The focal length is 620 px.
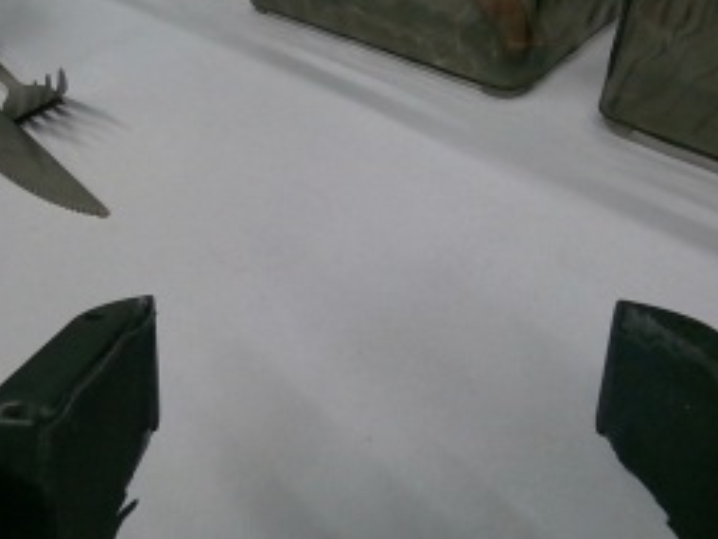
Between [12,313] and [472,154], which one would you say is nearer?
[12,313]

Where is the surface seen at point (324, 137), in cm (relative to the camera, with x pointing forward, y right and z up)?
(21.6, -1.2, 4.6)

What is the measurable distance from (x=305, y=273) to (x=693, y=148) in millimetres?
117

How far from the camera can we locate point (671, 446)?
83mm

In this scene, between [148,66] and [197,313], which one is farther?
[148,66]

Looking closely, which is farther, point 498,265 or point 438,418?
point 498,265

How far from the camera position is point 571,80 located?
22.1 cm

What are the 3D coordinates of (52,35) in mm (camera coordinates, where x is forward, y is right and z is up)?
(301, -154, 118)

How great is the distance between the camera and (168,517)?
0.129 meters

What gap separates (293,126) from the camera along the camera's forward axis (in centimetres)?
22.3

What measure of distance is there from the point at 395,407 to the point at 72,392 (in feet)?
0.290

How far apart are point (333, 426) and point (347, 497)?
0.017 metres

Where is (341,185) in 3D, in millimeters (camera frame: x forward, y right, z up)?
(197, -6, 26)

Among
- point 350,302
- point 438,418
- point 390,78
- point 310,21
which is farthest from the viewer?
point 310,21

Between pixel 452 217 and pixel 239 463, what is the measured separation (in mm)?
92

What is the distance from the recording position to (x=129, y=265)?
183mm

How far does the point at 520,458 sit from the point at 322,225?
0.291 ft

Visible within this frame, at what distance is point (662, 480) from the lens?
85 millimetres

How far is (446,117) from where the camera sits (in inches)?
8.48

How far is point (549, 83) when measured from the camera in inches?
8.73

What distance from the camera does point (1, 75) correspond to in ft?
0.901

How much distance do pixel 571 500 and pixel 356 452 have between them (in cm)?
4.5

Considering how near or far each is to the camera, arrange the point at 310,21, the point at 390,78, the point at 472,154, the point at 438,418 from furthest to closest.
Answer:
the point at 310,21
the point at 390,78
the point at 472,154
the point at 438,418
